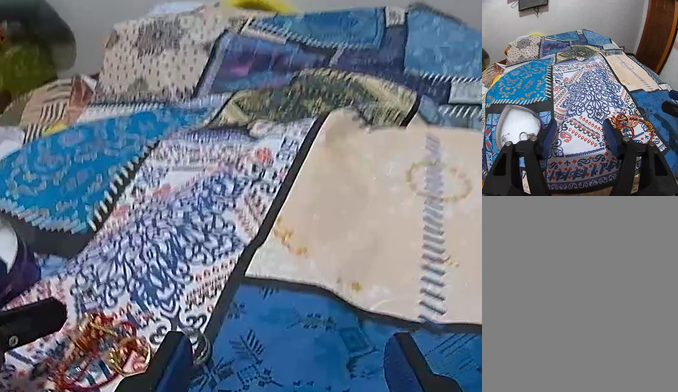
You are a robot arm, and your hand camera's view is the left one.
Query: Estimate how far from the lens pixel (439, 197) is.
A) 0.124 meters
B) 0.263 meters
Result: B) 0.263 meters
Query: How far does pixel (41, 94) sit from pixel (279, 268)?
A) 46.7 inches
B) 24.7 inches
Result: A) 46.7 inches
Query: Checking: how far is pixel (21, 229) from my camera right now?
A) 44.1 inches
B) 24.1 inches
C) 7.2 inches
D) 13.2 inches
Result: D) 13.2 inches
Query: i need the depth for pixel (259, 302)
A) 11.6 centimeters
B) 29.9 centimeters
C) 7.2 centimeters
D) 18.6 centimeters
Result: D) 18.6 centimeters
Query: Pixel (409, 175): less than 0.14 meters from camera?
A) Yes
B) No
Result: B) No
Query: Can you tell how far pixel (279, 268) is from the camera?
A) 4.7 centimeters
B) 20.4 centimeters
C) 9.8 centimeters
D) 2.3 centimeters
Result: B) 20.4 centimeters
